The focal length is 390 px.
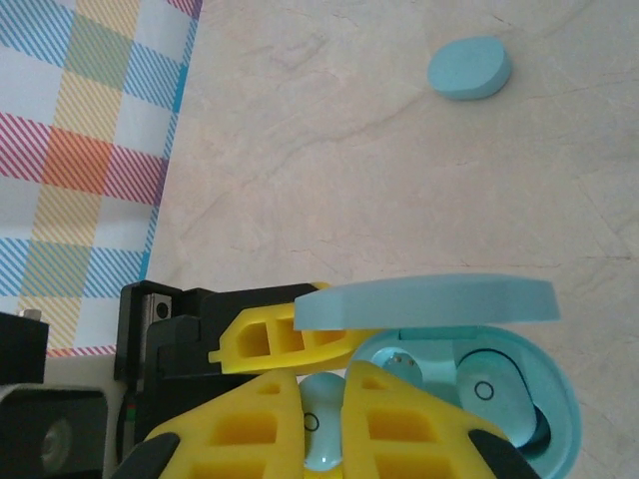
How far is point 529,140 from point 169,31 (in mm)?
652

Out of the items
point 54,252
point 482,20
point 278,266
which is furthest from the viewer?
point 54,252

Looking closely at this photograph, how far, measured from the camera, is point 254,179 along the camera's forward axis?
1.609 ft

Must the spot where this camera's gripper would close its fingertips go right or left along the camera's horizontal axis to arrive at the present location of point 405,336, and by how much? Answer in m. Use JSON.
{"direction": "right", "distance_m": 0.023}

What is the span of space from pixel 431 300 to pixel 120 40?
73.8 cm

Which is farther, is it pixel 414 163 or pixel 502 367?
pixel 414 163

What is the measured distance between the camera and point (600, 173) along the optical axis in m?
0.245

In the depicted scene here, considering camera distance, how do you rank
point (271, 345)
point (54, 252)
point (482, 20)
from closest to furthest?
point (271, 345), point (482, 20), point (54, 252)

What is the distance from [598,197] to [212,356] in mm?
252

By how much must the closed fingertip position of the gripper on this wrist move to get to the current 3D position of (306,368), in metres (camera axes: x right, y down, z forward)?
(-0.004, 0.005, 0.029)

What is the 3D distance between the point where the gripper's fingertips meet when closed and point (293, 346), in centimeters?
2.9

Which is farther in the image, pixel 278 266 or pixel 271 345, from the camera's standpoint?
pixel 278 266

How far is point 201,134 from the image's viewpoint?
0.597m

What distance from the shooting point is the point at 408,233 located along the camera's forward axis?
33.3 cm

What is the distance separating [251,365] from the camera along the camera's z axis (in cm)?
11.8

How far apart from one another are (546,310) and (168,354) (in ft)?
0.347

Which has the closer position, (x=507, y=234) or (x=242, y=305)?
(x=242, y=305)

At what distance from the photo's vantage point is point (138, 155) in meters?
0.680

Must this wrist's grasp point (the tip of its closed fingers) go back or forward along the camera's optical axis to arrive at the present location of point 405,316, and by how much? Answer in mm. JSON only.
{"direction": "back", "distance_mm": 20}

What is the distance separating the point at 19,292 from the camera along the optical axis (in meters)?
0.588

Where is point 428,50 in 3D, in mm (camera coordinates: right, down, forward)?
(100, -167, 342)

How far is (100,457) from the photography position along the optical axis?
0.319ft

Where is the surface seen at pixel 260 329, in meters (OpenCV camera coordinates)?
(-0.017, 0.028, 0.124)

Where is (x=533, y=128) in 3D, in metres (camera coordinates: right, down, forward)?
(0.155, -0.080, 0.276)

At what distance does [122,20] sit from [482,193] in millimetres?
641

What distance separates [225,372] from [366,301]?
0.061 metres

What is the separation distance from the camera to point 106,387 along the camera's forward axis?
12.5 centimetres
